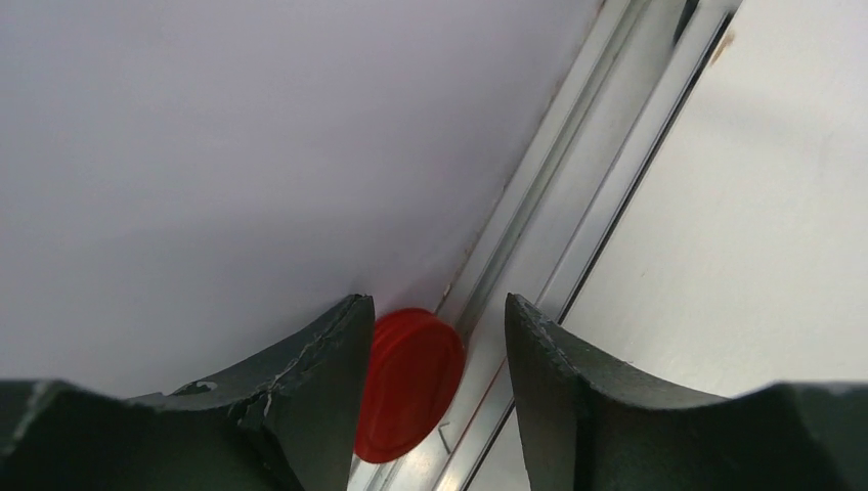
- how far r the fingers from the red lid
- 0.019 m.
